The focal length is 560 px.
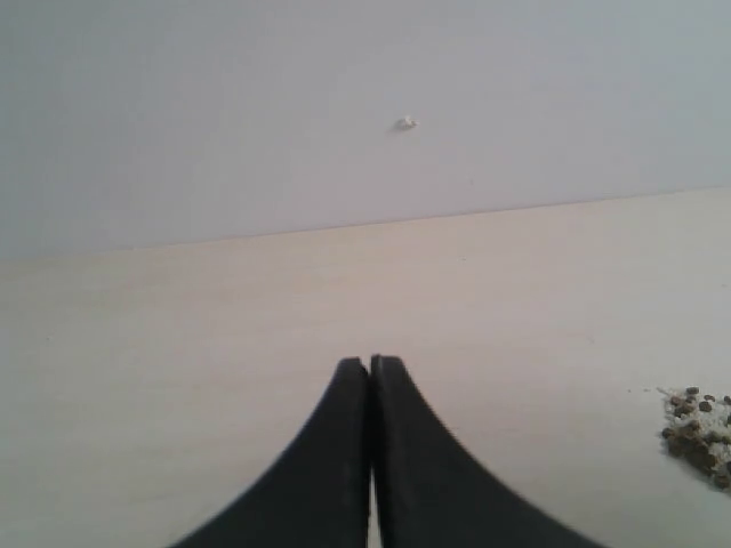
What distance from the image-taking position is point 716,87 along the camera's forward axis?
686 mm

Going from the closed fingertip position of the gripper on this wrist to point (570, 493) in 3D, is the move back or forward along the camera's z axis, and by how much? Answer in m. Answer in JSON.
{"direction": "forward", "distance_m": 0.225}

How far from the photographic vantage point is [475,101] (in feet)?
2.173

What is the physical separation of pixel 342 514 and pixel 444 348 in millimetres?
426

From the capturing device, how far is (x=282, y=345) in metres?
0.502

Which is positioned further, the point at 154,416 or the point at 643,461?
the point at 154,416

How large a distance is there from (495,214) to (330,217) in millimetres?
214

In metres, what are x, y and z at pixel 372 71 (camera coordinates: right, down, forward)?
(0.010, -0.199, 0.632)

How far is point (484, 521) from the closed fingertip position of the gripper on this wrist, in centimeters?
5.9

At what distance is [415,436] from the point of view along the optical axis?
84 millimetres

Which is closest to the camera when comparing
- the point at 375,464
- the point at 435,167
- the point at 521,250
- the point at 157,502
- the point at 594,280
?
the point at 375,464

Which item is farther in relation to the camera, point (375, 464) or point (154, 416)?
point (154, 416)

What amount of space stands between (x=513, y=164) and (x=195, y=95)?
38.8cm

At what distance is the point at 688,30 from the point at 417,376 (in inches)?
20.44

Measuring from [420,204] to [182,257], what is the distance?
0.303m

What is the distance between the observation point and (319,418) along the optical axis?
90 mm

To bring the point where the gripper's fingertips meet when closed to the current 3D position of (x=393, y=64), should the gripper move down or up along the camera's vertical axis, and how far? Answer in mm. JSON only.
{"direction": "up", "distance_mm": 238}

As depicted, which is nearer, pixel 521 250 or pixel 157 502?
pixel 157 502

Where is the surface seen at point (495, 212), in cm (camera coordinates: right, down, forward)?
(17.2, -4.7, 73.6)

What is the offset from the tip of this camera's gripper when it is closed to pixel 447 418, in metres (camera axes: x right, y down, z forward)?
(0.059, 0.091, 0.288)

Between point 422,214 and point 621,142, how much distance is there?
0.863 feet

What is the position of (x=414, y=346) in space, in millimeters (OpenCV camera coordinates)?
(44, 85, 487)

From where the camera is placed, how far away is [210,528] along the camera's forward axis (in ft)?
0.205

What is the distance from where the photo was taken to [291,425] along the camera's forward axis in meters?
0.412

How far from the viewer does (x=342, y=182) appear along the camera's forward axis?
695 mm

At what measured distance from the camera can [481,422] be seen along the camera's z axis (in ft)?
1.318

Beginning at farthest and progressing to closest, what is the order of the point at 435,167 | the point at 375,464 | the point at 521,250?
the point at 435,167, the point at 521,250, the point at 375,464
